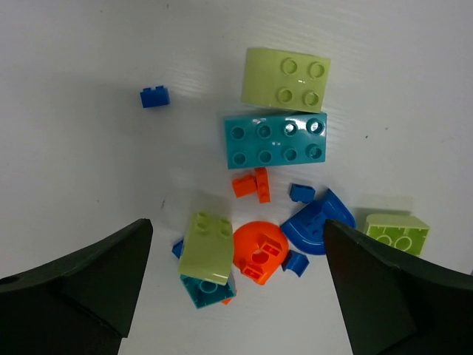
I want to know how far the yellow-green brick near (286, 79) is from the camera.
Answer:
16.9 centimetres
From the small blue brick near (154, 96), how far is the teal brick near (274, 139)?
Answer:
7.8 centimetres
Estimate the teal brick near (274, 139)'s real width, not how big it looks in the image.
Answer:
3.2 centimetres
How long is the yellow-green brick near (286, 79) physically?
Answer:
4.9 centimetres
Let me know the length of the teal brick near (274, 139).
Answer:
6.3 centimetres
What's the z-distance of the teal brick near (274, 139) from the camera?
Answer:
17.9 centimetres
